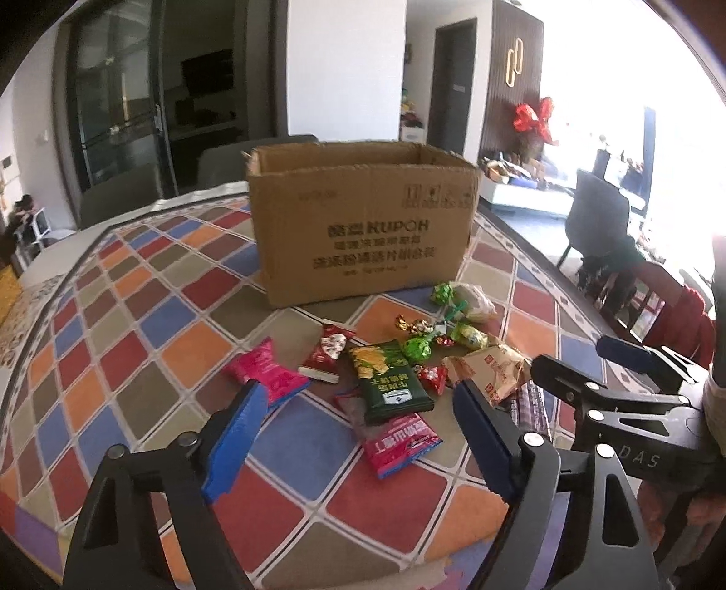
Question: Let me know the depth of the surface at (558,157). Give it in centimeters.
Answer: ~216.1 centimeters

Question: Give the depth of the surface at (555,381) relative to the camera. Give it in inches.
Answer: ~4.5 inches

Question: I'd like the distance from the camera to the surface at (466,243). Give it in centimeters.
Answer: ~29.9 centimeters

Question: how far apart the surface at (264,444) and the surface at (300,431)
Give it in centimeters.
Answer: ~3.1 centimeters

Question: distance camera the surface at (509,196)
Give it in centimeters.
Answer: ~208.5 centimeters

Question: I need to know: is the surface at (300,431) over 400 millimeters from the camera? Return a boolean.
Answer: false

